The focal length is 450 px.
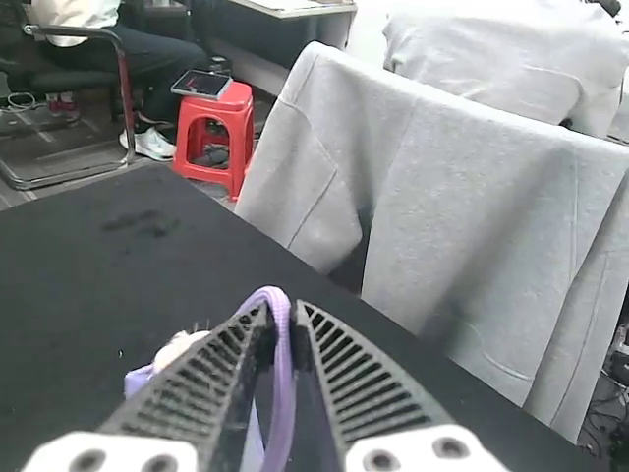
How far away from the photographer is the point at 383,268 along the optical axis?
2.238 feet

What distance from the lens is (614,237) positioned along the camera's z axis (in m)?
0.554

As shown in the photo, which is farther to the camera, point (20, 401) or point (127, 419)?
point (20, 401)

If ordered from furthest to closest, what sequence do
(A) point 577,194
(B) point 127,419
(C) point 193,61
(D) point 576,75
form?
(C) point 193,61 → (D) point 576,75 → (A) point 577,194 → (B) point 127,419

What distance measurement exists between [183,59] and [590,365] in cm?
192.1

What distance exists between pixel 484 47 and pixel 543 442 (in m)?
0.609

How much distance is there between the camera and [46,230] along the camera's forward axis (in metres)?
0.626

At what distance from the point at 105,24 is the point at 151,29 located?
31.7cm

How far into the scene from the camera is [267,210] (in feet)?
2.583

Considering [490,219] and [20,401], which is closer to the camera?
[20,401]

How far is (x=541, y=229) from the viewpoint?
58.5 centimetres

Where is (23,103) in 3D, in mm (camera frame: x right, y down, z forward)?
(-1489, -668, 2325)

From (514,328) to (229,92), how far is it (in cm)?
155.2

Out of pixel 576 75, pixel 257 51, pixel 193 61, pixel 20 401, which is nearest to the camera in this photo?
pixel 20 401

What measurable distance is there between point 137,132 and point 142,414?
2.292 m

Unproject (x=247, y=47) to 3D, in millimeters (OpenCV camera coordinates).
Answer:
(-355, -1087, 2631)

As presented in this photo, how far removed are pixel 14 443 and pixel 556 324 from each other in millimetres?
643

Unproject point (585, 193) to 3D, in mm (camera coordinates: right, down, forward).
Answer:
(339, -46, 541)

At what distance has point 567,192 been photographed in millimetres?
550

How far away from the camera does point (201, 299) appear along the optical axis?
0.561 m

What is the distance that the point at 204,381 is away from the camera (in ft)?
0.328

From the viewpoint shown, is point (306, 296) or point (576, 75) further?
point (576, 75)

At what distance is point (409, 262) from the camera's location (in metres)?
0.652
